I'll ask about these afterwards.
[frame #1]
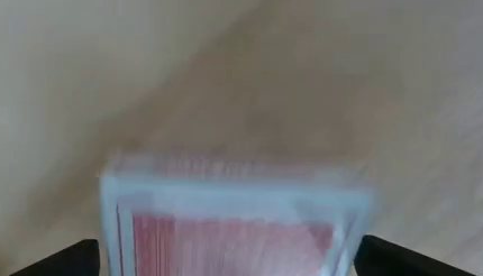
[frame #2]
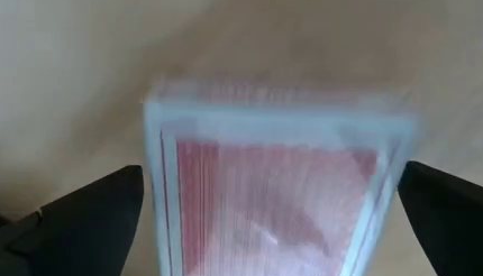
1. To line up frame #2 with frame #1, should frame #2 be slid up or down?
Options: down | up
down
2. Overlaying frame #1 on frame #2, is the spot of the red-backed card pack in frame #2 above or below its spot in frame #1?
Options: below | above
above
